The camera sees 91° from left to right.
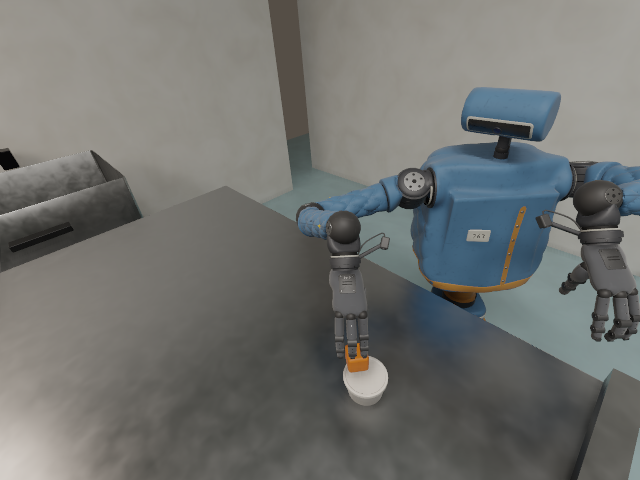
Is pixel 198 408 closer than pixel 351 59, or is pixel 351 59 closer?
pixel 198 408

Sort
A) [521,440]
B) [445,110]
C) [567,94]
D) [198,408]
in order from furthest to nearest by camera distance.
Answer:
[445,110] → [567,94] → [198,408] → [521,440]

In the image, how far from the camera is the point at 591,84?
2032mm

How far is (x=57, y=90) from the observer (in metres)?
2.121

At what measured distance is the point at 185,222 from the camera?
151.2 centimetres

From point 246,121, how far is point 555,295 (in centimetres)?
303.7

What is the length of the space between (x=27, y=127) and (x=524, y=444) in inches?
118.73

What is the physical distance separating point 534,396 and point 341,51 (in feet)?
11.474

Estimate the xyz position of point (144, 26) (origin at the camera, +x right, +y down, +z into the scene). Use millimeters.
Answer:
(-1301, -1582, 2316)

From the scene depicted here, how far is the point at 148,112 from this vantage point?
8.328 feet

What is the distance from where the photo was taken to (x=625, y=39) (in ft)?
6.049

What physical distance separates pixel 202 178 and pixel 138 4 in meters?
1.371

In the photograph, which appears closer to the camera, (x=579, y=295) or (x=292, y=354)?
(x=292, y=354)

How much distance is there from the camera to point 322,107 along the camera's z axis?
3848 millimetres

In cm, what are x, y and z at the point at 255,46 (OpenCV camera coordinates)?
(-60.7, -182.2, 294.2)

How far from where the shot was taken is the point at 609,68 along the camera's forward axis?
194.2cm

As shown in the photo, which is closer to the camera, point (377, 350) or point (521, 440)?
point (521, 440)

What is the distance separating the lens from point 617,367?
5.718ft

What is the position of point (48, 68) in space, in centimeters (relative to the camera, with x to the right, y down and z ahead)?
(-178.3, -112.6, 205.3)

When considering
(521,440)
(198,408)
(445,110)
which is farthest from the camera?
(445,110)

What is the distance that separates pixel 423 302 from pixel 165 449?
0.773m

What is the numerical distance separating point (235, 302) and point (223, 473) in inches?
19.32

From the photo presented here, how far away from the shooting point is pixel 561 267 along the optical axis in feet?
7.984
